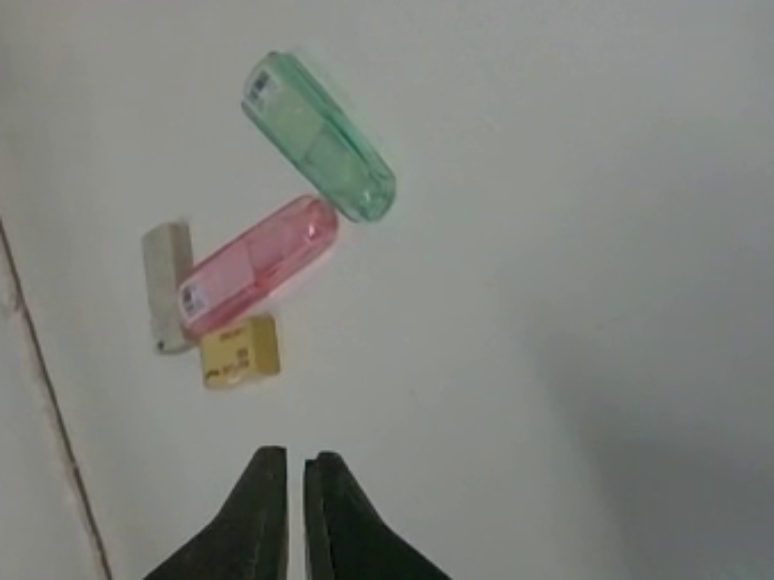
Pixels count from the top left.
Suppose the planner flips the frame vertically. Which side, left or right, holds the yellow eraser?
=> Left.
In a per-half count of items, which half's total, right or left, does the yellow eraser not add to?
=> Right.
